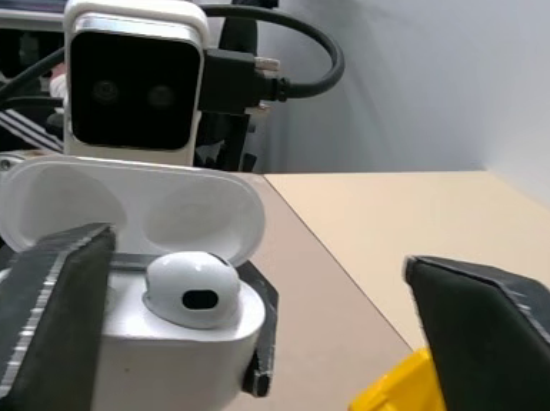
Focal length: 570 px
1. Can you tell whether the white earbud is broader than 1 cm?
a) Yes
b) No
a
